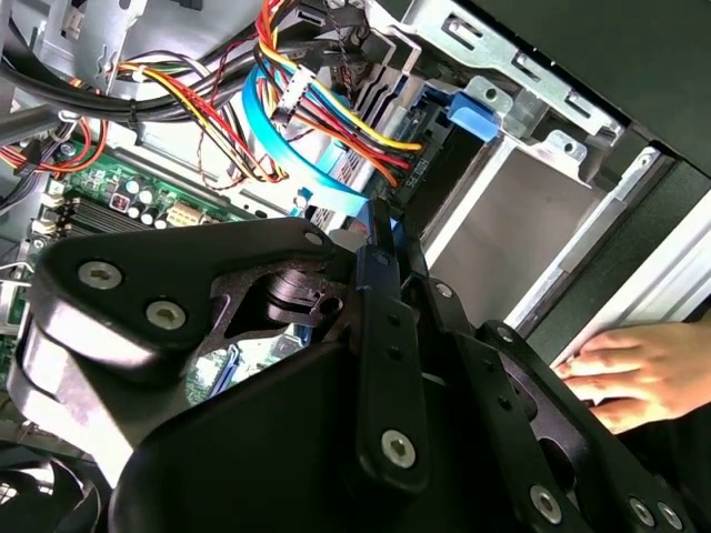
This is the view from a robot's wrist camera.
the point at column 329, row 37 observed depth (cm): 21.7
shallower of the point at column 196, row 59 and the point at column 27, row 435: point at column 196, row 59
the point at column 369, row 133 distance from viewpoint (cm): 14.8
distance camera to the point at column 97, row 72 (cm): 21.8
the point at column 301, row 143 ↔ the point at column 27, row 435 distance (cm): 30.1
